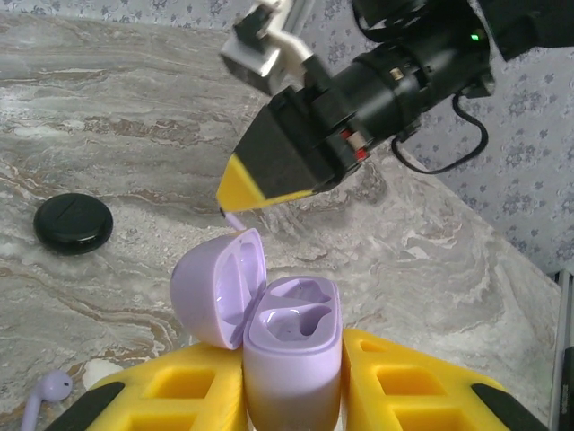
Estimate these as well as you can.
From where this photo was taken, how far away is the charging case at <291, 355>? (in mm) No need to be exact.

65mm

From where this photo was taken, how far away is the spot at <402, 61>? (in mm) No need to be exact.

221mm

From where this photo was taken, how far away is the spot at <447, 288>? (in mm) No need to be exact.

421mm

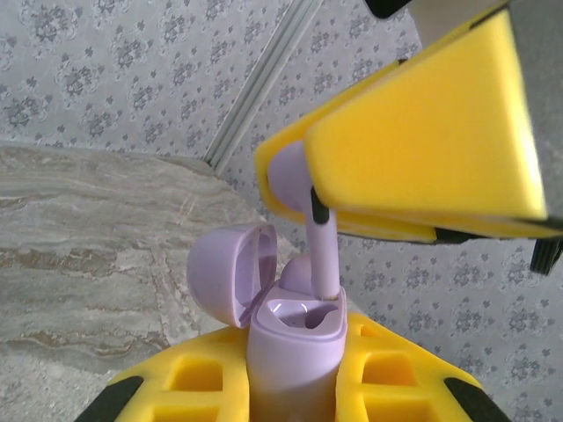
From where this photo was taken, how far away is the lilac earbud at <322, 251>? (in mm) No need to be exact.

70mm

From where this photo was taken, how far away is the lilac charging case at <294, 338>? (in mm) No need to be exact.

64mm

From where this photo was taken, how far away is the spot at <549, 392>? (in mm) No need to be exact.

588mm

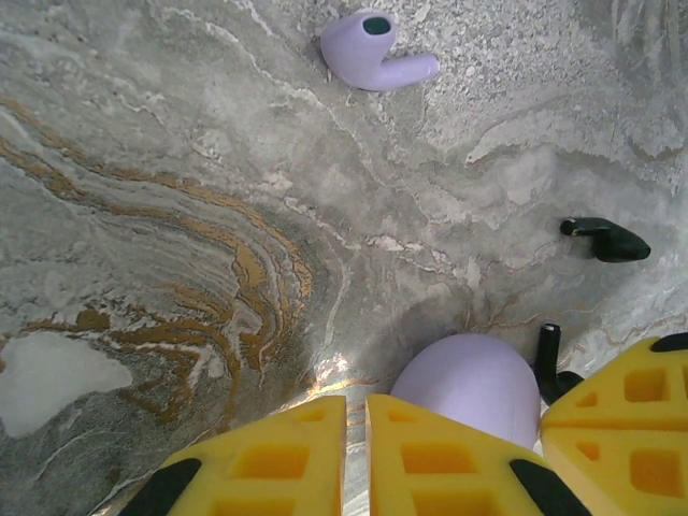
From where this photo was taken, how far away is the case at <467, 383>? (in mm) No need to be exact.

105mm

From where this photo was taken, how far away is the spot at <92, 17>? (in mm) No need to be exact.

74mm

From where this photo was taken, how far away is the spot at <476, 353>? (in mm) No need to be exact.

111mm

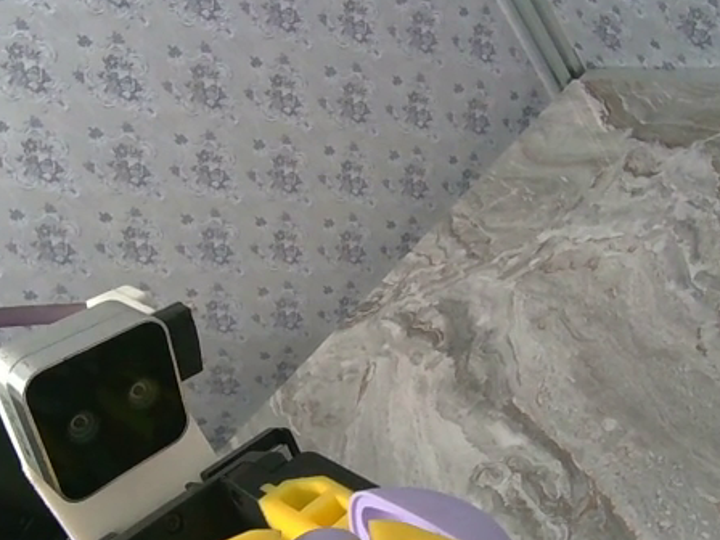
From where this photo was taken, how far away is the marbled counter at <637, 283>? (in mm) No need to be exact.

529mm

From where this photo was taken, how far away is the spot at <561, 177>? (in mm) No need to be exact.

686mm

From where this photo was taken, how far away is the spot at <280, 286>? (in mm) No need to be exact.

772mm

